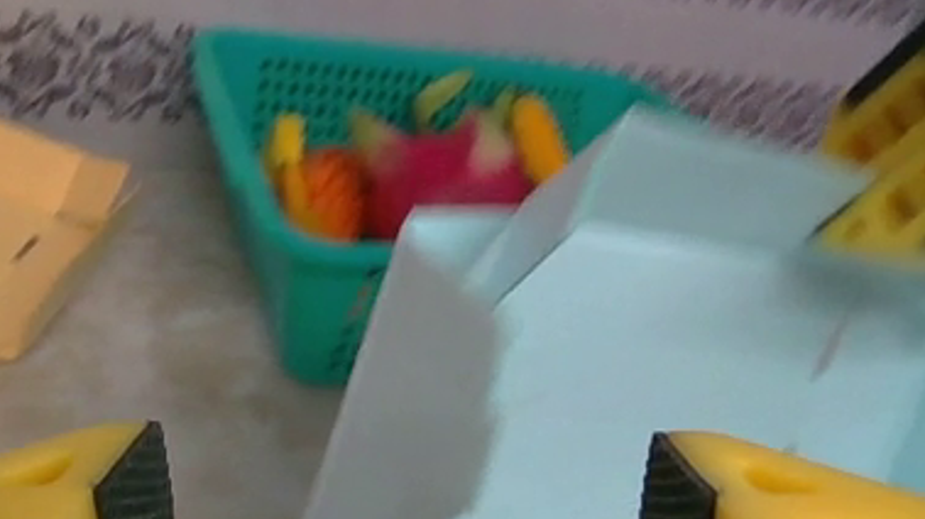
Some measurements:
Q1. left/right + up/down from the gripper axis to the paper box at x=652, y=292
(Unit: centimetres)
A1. 6.6 cm to the right and 8.3 cm down

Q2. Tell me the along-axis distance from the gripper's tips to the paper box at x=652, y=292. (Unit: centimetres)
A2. 14.5 cm

